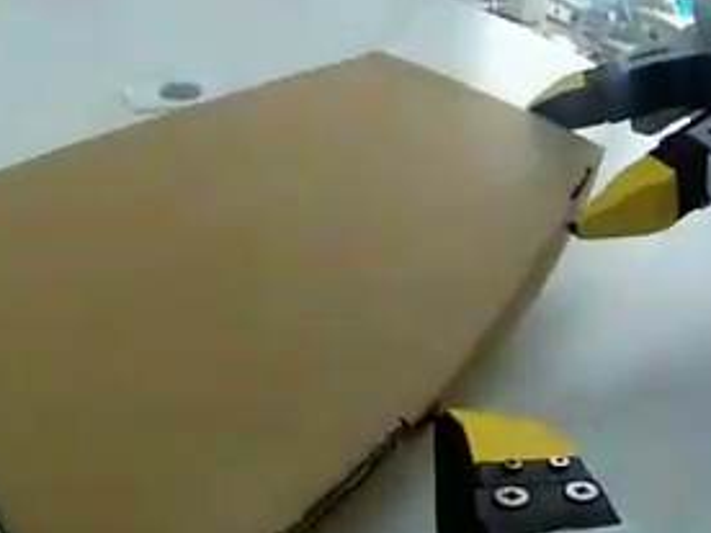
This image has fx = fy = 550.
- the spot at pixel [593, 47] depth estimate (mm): 3125
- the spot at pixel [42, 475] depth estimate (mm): 85
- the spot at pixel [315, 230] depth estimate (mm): 158
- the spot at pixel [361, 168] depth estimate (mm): 192
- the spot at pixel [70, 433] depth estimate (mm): 93
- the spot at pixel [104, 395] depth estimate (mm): 101
